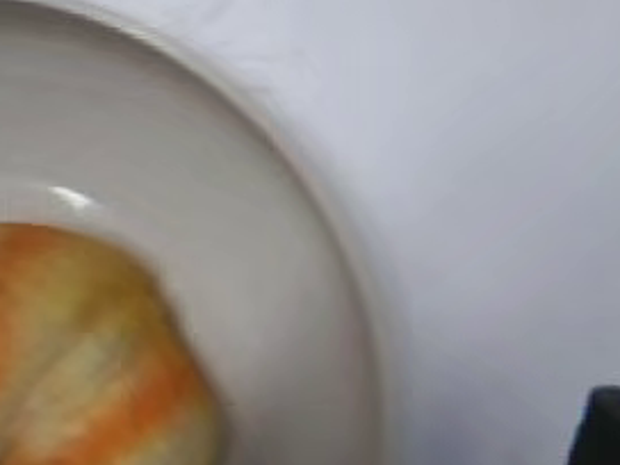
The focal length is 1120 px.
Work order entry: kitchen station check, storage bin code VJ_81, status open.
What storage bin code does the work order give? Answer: VJ_81
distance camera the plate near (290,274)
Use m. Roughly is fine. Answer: The plate near (290,274) sits about 0.28 meters away.
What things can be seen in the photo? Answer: A round dish with a yellowish, orange-streaked item on it, a pale surface, and a black shape at the edge.
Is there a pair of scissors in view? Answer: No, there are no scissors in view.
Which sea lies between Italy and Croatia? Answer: The Adriatic Sea lies between Italy and Croatia.
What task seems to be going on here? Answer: Possibly picking up or placing food
